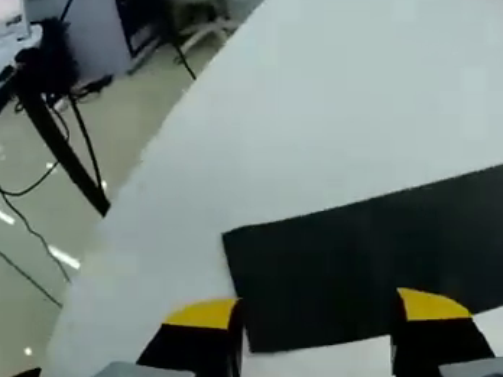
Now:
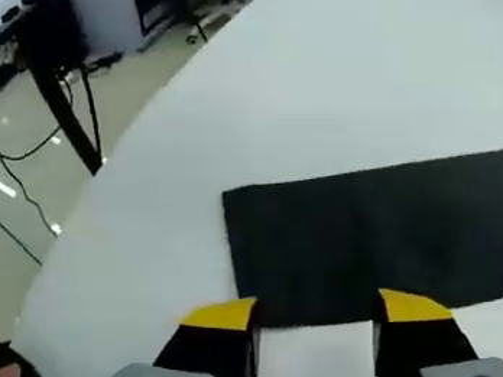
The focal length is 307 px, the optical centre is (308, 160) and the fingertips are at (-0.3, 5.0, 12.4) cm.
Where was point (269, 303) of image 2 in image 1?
[270, 330]
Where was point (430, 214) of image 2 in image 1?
[419, 238]
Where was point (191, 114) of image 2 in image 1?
[188, 156]
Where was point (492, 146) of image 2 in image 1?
[478, 165]
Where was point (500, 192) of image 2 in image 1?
[487, 210]
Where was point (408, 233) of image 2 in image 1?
[400, 256]
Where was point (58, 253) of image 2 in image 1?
[78, 295]
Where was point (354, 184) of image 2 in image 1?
[348, 216]
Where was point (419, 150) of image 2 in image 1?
[409, 176]
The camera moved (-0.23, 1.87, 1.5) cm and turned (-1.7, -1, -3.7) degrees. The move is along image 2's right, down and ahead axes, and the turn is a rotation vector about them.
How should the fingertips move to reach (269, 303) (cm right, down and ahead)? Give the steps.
In image 1: (270, 330)
Lens distortion: too large to triangulate
Depth by eye: about 14.8 cm
Right of the camera: about -2.0 cm
Down from the camera: about 7.5 cm
Offset = (right, down, depth) - fingertips = (-2.0, 7.5, 14.8) - (-0.3, 5.0, 12.4) = (-1.7, 2.5, 2.4) cm
Between the fingers? no
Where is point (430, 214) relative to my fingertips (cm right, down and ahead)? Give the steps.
In image 1: (419, 238)
Lens distortion: too large to triangulate
Depth by eye: about 18.6 cm
Right of the camera: about 7.9 cm
Down from the camera: about 3.5 cm
Offset = (right, down, depth) - fingertips = (7.9, 3.5, 18.6) - (-0.3, 5.0, 12.4) = (8.2, -1.5, 6.2) cm
Between the fingers? no
